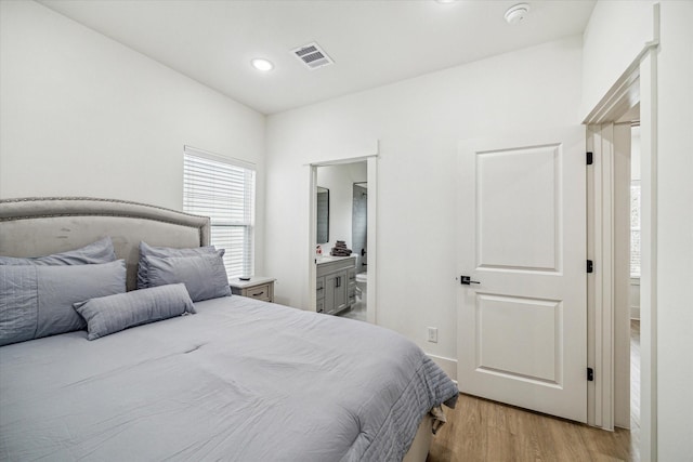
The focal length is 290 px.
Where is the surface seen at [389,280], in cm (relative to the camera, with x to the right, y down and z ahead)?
(42, 49, 283)

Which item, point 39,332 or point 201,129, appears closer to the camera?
point 39,332

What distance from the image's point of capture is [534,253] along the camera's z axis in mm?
2141

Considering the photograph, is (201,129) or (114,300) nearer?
(114,300)

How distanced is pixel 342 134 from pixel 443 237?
1530 mm

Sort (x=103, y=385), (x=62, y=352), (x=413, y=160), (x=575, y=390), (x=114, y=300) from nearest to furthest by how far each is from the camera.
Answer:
(x=103, y=385), (x=62, y=352), (x=114, y=300), (x=575, y=390), (x=413, y=160)

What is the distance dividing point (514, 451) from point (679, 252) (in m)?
1.47

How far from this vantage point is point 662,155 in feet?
3.69

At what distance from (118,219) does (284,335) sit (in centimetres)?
166

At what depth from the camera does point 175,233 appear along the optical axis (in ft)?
8.32

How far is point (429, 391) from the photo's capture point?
1485 millimetres

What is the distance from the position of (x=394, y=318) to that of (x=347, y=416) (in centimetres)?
194

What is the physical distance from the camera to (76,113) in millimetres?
2066

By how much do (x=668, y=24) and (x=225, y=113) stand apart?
335 centimetres

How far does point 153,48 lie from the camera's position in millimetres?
2367

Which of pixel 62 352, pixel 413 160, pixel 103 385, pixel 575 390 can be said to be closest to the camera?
pixel 103 385

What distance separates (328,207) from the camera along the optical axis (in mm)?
5043

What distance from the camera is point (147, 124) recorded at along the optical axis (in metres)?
2.48

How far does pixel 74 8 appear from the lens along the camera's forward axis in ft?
6.36

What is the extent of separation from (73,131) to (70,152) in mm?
151

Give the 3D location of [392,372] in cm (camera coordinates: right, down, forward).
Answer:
(20, 63, 127)

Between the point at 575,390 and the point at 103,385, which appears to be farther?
the point at 575,390

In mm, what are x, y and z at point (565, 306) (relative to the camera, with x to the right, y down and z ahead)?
(1569, 542, 2041)
